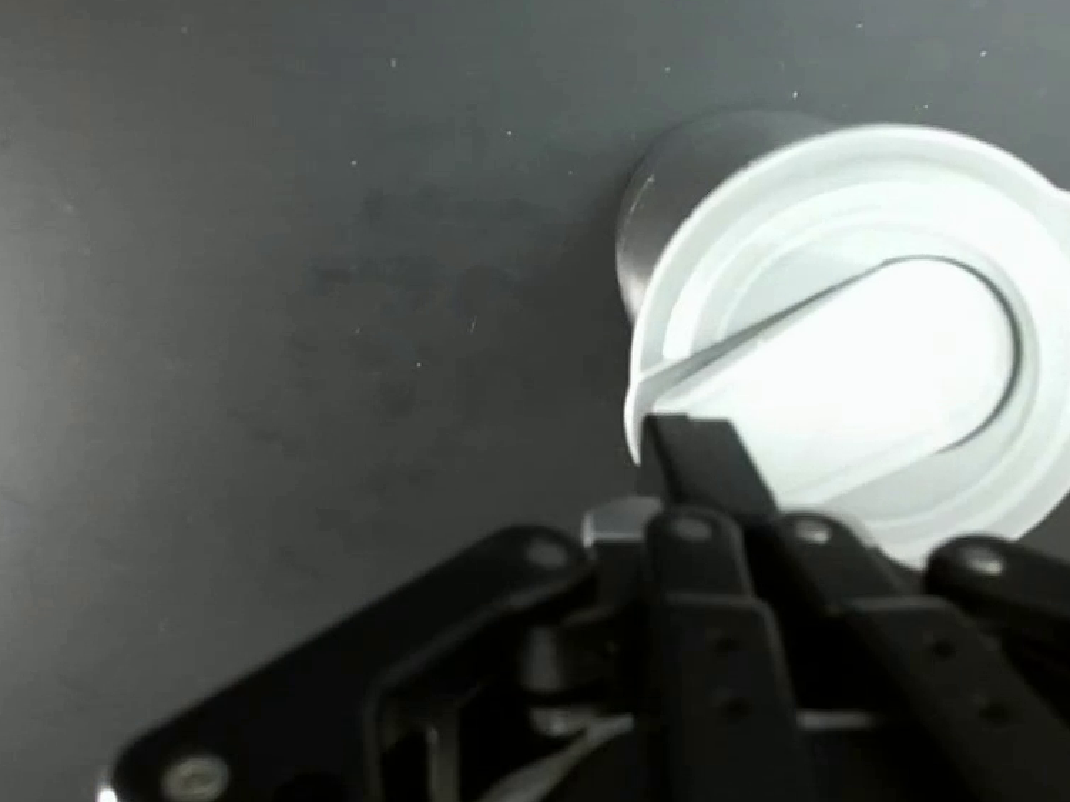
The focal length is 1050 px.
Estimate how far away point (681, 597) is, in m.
0.107
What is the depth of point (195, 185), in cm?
44.5
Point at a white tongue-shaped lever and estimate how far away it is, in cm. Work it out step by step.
Pixel: (878, 375)
Edge pixels: (804, 307), (889, 474)
Size in the image = sqrt((889 - 804)**2 + (474 - 307)**2) = 187 px
Real size ~ 3.5 cm
Depth = focal length * real size / size in the image = 1050 * 3.5 / 187 = 19.7 cm
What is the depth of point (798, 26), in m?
0.403
